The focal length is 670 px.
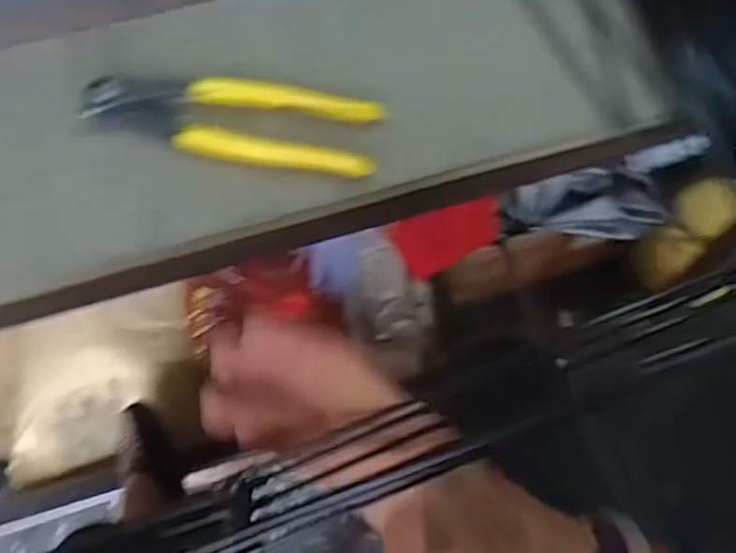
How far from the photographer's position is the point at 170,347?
1.050 metres

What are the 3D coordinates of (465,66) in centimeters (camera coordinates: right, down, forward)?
(6.0, -12.9, 41.3)

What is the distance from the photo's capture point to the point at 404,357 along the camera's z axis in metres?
1.116

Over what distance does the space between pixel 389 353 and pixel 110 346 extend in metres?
0.441

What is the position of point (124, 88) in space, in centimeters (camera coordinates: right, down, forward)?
(-13.8, -10.7, 38.0)

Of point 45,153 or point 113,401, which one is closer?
point 45,153

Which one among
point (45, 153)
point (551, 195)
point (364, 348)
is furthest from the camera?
point (364, 348)

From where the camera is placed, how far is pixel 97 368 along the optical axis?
102.1 cm

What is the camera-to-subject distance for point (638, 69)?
0.413 metres

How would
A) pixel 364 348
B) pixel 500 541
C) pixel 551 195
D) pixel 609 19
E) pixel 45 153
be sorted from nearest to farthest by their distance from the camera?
1. pixel 500 541
2. pixel 45 153
3. pixel 609 19
4. pixel 551 195
5. pixel 364 348

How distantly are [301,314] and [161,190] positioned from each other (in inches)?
25.44

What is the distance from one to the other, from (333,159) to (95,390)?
795 mm

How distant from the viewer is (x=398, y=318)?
3.611 ft

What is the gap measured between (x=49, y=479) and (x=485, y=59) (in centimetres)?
92.3

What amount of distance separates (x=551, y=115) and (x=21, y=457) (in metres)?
0.939

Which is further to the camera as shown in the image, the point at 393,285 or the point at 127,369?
the point at 393,285

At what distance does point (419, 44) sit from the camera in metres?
0.418

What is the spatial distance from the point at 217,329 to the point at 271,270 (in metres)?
0.124

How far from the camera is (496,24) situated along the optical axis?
42.6 centimetres

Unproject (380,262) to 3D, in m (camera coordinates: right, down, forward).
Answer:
(0.022, -0.023, 1.143)

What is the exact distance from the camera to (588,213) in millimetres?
1007

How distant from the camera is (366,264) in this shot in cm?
113.9

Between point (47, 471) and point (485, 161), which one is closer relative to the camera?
point (485, 161)
